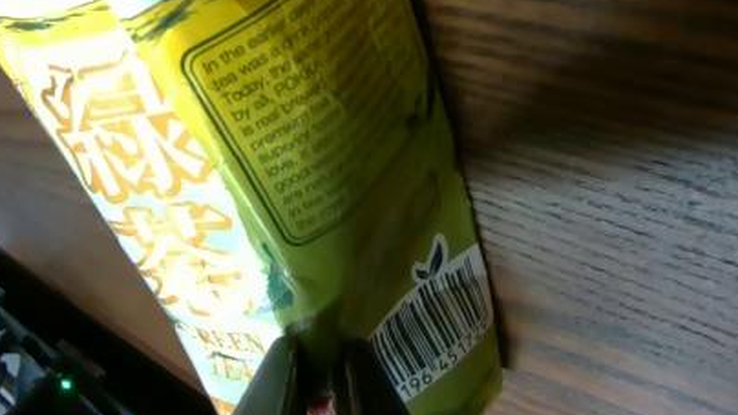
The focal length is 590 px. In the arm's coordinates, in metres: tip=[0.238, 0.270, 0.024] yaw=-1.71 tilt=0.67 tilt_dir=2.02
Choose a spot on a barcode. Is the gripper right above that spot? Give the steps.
Barcode: pixel (446, 320)
Going straight down, the gripper lands at: (320, 370)
Offset right in the picture ≈ 0.013 m
Offset up in the picture ≈ -0.005 m, ignoring height (the point only appears above the landing spot because of the viewpoint)
Picture right, in the arm's axes = (cos(yaw), sin(yaw)) = (cos(-1.71), sin(-1.71)) = (-0.139, -0.990)
Picture up, in the arm's axes = (-sin(yaw), cos(yaw)) = (0.990, -0.139)
Move = offset right × picture right + offset up × picture up = 0.013 × (-0.139, -0.990) + (-0.005) × (0.990, -0.139) = (-0.007, -0.012) m
New position = tip + move = (0.238, 0.270) + (-0.007, -0.012) = (0.231, 0.258) m
Distance to move = √((-0.007)² + (-0.012)²) = 0.014 m
Lined up (within 0.02 m)? 0.014 < 0.02, so yes
